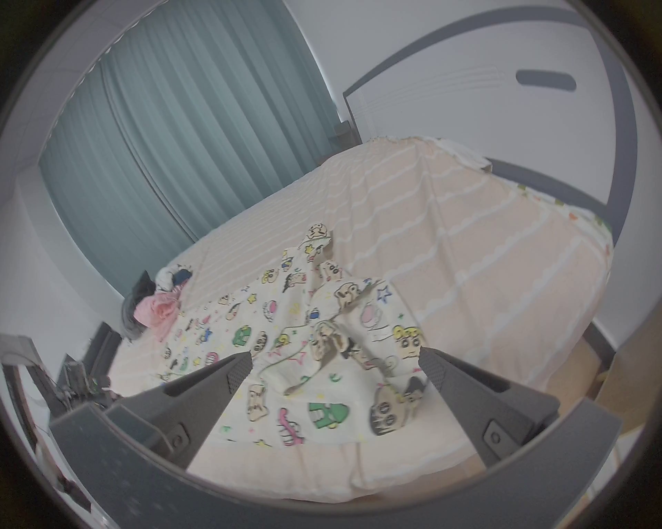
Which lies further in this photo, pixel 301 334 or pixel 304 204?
pixel 304 204

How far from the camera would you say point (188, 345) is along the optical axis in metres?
0.344

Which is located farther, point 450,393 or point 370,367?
point 370,367

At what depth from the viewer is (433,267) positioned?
0.239 m

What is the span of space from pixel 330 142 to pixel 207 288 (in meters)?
1.586

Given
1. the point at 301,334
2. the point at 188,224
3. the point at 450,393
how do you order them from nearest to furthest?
1. the point at 450,393
2. the point at 301,334
3. the point at 188,224

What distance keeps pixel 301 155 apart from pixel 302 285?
5.051ft

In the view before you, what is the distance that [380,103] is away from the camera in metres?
0.709

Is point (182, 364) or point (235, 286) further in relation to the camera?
point (235, 286)

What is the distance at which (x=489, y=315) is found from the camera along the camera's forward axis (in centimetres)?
15.9

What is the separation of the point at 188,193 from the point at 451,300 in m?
1.910

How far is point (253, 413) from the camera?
178 millimetres

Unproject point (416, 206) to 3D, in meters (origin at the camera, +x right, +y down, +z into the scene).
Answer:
(0.173, -0.116, 0.328)

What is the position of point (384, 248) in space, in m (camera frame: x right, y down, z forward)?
(0.095, -0.028, 0.305)

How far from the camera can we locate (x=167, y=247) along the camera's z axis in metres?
1.428

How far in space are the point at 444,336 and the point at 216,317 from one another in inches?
17.76

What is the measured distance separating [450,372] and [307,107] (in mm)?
1836

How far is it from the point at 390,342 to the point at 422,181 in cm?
34.0

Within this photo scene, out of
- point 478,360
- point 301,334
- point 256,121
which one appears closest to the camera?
point 478,360

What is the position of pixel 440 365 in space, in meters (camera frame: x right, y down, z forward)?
(0.053, 0.048, 0.070)

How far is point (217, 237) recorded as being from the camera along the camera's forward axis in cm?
102.8

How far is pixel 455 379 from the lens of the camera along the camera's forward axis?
0.191ft

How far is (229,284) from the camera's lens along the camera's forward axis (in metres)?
0.478
